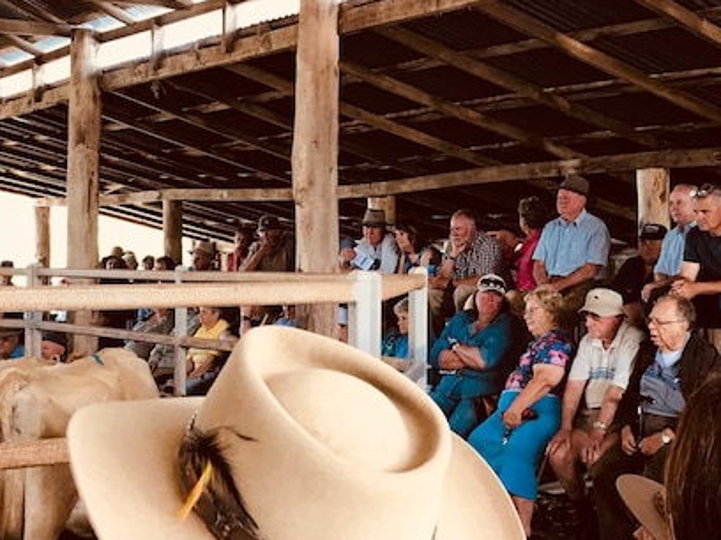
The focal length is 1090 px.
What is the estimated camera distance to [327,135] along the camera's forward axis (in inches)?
272

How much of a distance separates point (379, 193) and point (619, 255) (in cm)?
442

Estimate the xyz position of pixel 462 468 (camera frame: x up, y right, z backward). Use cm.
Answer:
(-29, 15, -163)

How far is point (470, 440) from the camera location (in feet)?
18.2

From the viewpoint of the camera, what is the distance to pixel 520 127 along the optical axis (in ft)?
31.4

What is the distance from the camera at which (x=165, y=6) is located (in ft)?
30.8

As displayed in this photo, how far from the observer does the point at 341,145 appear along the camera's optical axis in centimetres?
1144

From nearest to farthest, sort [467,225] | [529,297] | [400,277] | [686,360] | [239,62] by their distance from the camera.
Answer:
[400,277]
[686,360]
[529,297]
[467,225]
[239,62]

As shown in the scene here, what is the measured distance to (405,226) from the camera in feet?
29.8

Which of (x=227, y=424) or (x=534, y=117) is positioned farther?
(x=534, y=117)

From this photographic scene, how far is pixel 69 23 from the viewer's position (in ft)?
34.6

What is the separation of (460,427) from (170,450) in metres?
4.80

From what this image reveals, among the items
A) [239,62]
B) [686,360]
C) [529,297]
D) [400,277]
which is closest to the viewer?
[400,277]

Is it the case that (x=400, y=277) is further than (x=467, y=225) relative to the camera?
No

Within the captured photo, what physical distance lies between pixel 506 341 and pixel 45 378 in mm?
3061

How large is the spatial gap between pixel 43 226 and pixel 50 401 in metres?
17.0

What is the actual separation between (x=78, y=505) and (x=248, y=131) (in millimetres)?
8748

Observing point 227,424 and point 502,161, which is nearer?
point 227,424

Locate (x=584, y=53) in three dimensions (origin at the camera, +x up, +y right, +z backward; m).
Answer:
(1.49, 1.54, -7.33)

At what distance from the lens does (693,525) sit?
98cm

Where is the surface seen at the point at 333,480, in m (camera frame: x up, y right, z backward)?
(-0.21, -0.03, -1.14)

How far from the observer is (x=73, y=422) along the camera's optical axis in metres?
1.34

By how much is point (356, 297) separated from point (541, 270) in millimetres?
4360
